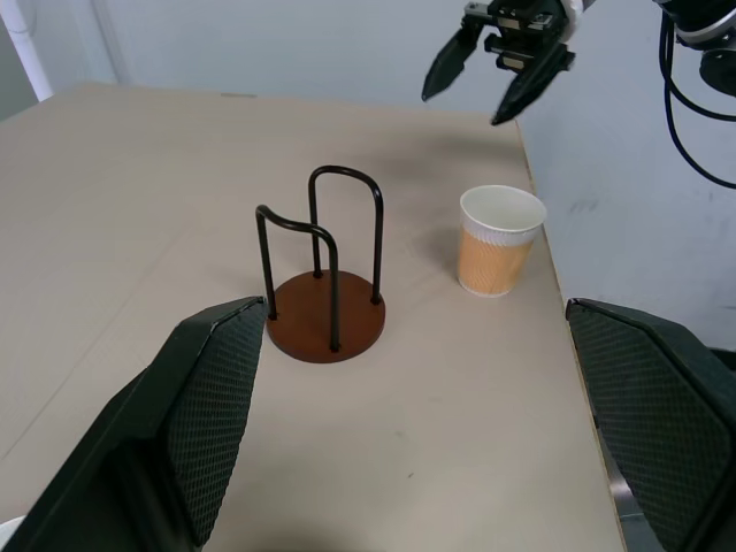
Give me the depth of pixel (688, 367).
Around 67 mm.

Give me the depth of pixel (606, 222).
Around 906 mm.

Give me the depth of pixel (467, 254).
Around 404 mm.

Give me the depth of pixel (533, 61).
Around 343 mm.

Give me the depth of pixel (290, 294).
Around 406 mm.

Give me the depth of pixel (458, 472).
Around 298 mm.

